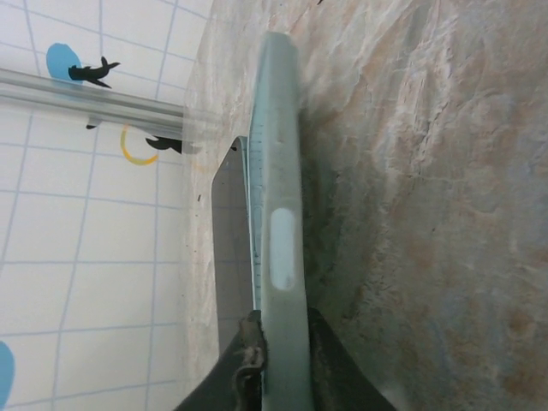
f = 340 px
**Question:** Tell me the gap between the fingertips and the case @ x=278, y=171. A rough figure will do.
**Answer:** From the fingertips, the distance to the case @ x=278, y=171 comes to 45 mm.

